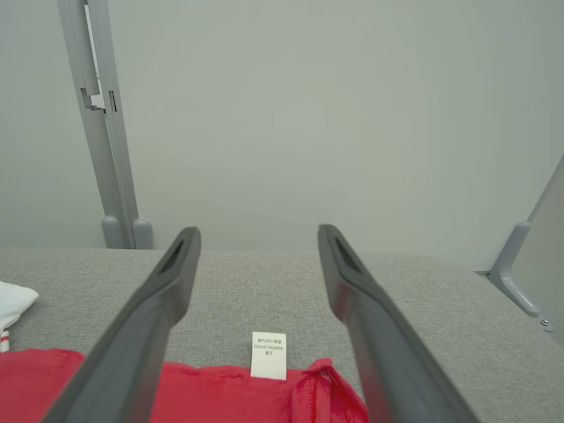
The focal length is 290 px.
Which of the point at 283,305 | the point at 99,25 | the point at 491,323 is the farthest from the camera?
the point at 99,25

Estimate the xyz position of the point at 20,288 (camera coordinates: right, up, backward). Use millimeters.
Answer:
(-239, -71, -239)

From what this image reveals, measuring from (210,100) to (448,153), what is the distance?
498 millimetres

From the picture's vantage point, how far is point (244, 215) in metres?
0.644

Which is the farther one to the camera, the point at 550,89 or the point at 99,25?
the point at 550,89

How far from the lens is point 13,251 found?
0.306m

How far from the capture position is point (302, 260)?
36.4 centimetres

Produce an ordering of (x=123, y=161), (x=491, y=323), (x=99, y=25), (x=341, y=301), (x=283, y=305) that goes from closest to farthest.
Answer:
(x=341, y=301) → (x=283, y=305) → (x=491, y=323) → (x=99, y=25) → (x=123, y=161)

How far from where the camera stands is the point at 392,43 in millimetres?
525

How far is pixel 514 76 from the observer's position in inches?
23.27

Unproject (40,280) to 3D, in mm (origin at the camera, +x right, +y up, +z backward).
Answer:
(-239, -69, -263)

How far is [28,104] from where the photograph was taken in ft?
1.571

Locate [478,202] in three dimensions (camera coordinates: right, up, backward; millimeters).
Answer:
(455, 21, -728)

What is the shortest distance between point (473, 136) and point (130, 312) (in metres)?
0.737

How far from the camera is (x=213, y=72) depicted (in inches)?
19.58

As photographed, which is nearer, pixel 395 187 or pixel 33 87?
pixel 33 87

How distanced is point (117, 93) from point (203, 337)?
18.26 inches

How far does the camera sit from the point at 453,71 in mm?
566

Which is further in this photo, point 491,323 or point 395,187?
point 395,187

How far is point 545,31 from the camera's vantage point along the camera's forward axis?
0.559 metres

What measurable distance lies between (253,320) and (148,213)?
451mm

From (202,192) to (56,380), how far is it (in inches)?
18.10

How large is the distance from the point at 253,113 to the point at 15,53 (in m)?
0.425
